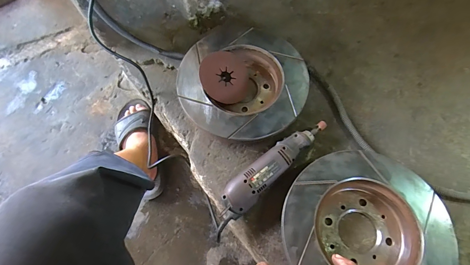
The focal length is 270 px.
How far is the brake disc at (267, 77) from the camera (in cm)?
55.3
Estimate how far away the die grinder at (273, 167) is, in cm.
48.4
